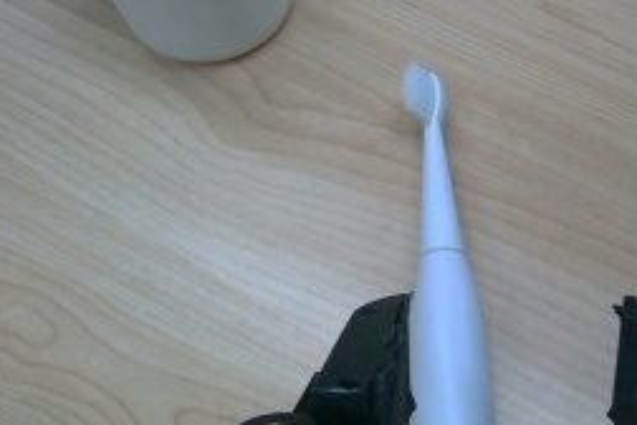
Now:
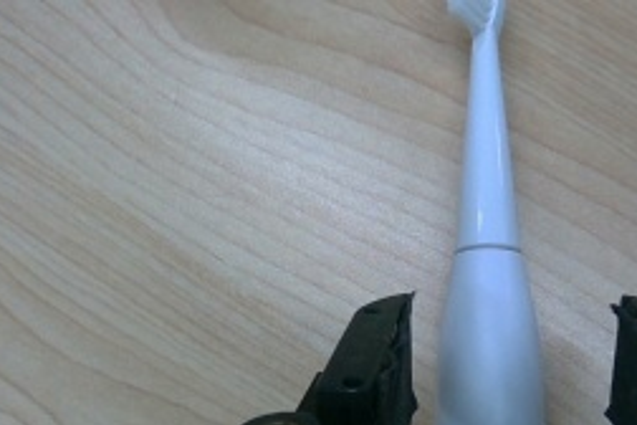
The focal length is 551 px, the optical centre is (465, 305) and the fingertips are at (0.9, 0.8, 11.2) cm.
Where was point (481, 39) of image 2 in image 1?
[430, 127]
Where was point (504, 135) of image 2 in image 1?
[447, 178]
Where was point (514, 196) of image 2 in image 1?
[459, 222]
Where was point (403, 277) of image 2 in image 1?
[388, 288]
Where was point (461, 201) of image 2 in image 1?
[423, 228]
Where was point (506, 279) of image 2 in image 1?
[455, 277]
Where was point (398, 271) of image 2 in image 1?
[384, 285]
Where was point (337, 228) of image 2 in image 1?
[333, 257]
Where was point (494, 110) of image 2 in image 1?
[440, 162]
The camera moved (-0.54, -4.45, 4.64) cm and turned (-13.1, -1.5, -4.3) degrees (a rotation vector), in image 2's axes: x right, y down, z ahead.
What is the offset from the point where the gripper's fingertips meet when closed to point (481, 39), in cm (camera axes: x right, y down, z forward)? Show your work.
In image 1: (430, 127)
Lens distortion: small
Without the rotation = (430, 127) rotated by (13.1, 1.5, 4.3) degrees = (461, -28)
Shift in y = -28 - 39 = -67 px
Pixels from centre = -28 - 305 = -333 px
Depth = (focal length * move down - pixels from centre * move ahead) / shift = (551 * (-4.45) - (-333) * 4.64) / (-67) = (-2451.95 - (-1545.12)) / (-67) = -906.83 / (-67) = 13.5 cm
Right of the camera = (x - centre x) * depth / focal length = (481 - 465) * 13.5 / 551 = 0.4 cm
Down from the camera = (y - centre y) * depth / focal length = (39 - 305) * 13.5 / 551 = -6.5 cm
From the fingertips = (right, down, depth) - fingertips = (0.4, -6.5, 13.5) - (0.9, 0.8, 11.2) = (-0.5, -7.3, 2.3) cm
Would closing now pinch that exact spot? no
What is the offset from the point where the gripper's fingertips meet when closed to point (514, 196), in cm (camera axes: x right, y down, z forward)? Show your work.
In image 1: (459, 222)
Lens distortion: small
Without the rotation = (459, 222) rotated by (13.1, 1.5, 4.3) degrees = (485, 87)
Shift in y = 87 - 196 = -109 px
Pixels from centre = 87 - 305 = -218 px
Depth = (focal length * move down - pixels from centre * move ahead) / shift = (551 * (-4.45) - (-218) * 4.64) / (-109) = (-2451.95 - (-1011.52)) / (-109) = -1440.43 / (-109) = 13.2 cm
Right of the camera = (x - centre x) * depth / focal length = (514 - 465) * 13.2 / 551 = 1.2 cm
Down from the camera = (y - centre y) * depth / focal length = (196 - 305) * 13.2 / 551 = -2.6 cm
From the fingertips = (right, down, depth) - fingertips = (1.2, -2.6, 13.2) - (0.9, 0.8, 11.2) = (0.3, -3.4, 2.0) cm
Would closing now pinch that exact spot? no
